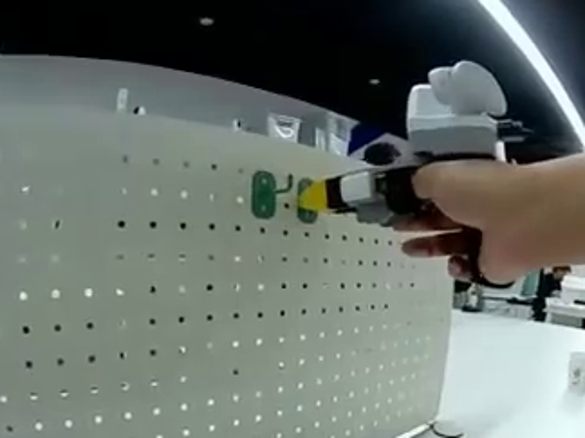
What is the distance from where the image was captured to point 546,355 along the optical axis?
973mm

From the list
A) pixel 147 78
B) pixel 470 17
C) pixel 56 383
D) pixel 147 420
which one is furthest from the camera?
pixel 147 78

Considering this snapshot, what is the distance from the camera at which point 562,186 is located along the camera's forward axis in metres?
0.176

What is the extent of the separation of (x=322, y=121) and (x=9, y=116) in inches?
119.23

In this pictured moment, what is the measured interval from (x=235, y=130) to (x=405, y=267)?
27.6 cm

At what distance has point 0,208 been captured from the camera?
0.219 metres

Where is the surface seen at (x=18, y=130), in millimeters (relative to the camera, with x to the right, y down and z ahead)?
(-200, -80, 229)

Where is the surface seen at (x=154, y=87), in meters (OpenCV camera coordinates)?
(-1.062, -1.096, 2.785)

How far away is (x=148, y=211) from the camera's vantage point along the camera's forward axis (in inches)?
11.35

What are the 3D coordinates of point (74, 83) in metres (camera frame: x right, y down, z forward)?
(-1.574, -1.111, 2.410)

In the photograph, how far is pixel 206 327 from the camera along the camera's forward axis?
31.0cm

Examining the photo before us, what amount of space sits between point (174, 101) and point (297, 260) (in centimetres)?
285.7

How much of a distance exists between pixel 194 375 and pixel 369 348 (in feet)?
0.728

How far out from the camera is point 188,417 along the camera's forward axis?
290mm

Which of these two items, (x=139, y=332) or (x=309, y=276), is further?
(x=309, y=276)

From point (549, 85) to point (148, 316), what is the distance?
11.278ft

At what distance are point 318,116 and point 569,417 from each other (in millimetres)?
2980

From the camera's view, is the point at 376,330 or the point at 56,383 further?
the point at 376,330

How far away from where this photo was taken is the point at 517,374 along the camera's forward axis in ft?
2.594

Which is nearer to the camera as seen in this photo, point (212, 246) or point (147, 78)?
point (212, 246)

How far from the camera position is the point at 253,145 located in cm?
34.9

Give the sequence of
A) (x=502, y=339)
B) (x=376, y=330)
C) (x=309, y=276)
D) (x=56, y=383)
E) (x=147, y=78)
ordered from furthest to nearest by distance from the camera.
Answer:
(x=147, y=78) > (x=502, y=339) > (x=376, y=330) > (x=309, y=276) > (x=56, y=383)

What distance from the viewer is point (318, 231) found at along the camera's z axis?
0.390 meters
